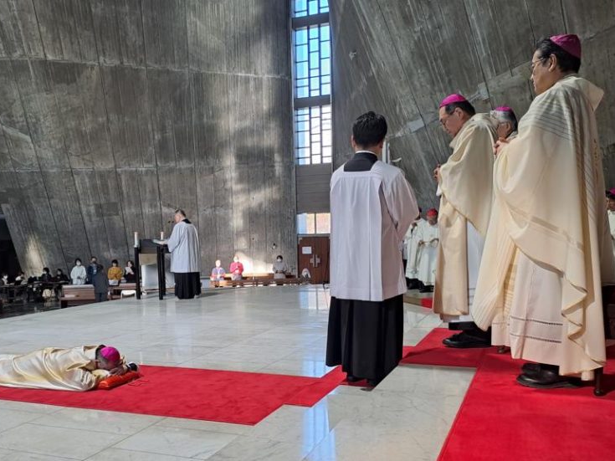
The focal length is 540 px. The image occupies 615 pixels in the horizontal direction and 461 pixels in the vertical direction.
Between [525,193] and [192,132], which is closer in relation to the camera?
[525,193]

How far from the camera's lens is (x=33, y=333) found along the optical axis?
20.9ft

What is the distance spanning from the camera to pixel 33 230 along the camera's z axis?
54.6 ft

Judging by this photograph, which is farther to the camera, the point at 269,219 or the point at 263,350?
the point at 269,219

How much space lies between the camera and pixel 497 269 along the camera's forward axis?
107 inches

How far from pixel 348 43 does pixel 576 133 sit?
12.0 metres

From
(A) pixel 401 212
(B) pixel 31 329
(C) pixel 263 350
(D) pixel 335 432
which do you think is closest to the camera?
(D) pixel 335 432

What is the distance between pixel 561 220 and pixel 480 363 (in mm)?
1074

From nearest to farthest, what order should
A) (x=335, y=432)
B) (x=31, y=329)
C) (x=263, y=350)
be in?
(x=335, y=432) < (x=263, y=350) < (x=31, y=329)

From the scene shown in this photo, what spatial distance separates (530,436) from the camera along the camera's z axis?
1.91 meters

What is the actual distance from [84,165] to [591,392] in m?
16.2

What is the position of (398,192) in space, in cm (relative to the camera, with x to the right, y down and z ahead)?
(53, -22, 315)

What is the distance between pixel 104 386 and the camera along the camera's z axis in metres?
3.71

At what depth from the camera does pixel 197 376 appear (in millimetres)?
4034

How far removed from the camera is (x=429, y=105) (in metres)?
9.88

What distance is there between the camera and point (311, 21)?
18.4 metres

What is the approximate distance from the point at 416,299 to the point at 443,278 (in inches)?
156

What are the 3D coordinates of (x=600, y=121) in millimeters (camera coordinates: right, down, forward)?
(3185, -1184, 6000)

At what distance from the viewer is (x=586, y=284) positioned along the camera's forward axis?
89.3 inches

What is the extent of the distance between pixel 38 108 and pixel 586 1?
47.8 feet

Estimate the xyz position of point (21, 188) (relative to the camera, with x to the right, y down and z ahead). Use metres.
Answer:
(-8.76, -1.28, 16.29)

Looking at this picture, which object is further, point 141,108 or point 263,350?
point 141,108

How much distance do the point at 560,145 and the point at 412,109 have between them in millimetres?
8355
